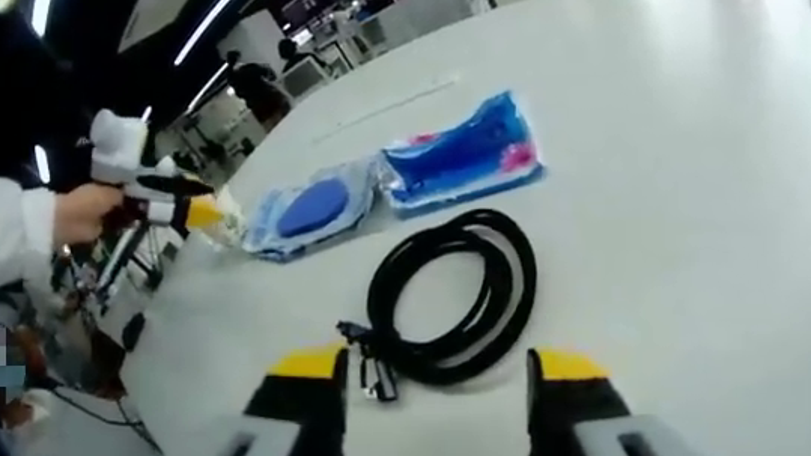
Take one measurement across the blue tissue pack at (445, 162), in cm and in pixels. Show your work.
Actual size: about 13.5 cm
Edge pixels: (381, 185), (530, 133)
Apparent size = sqrt((530 - 381)^2 + (185 - 133)^2) = 158 px
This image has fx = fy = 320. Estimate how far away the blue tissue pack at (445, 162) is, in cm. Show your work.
Distance from the camera = focal length * actual size / apparent size = 320 * 13.5 / 158 = 27.3 cm
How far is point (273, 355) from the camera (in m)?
0.21
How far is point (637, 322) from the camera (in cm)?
12.1
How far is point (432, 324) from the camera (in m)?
0.18
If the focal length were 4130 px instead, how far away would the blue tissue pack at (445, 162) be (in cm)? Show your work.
Distance from the camera = focal length * actual size / apparent size = 4130 * 13.5 / 158 = 352.9 cm
